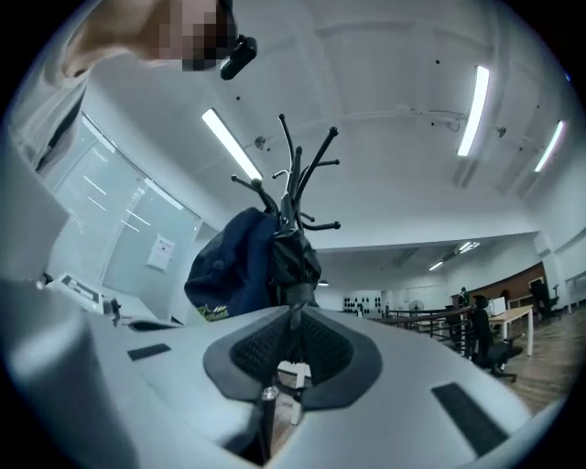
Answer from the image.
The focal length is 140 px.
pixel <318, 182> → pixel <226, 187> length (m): 1.94
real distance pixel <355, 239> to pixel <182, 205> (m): 3.19
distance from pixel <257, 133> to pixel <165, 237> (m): 2.38
